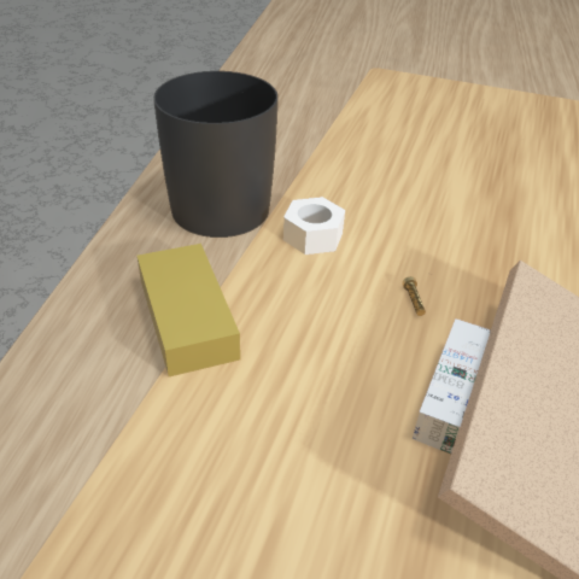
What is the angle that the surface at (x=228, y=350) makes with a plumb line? 0 deg.
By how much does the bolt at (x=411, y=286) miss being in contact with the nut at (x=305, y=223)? 55 mm.
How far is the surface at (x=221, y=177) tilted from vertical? 2 deg.
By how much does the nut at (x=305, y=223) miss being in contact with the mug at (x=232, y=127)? 18 mm.
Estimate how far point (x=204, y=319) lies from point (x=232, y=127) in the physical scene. 124 mm.
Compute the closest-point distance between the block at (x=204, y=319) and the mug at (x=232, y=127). 34 mm.
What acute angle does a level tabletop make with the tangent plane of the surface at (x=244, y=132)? 90 deg.
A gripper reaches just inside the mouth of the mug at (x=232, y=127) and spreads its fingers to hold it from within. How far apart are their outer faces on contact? 80 mm.
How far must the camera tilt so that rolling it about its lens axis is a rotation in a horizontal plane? 49 deg.
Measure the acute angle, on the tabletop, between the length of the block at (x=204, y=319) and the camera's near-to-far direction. 22 deg.
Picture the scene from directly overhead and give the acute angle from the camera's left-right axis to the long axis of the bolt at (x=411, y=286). 84 deg.
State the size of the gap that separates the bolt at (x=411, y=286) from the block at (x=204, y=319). 114 mm.
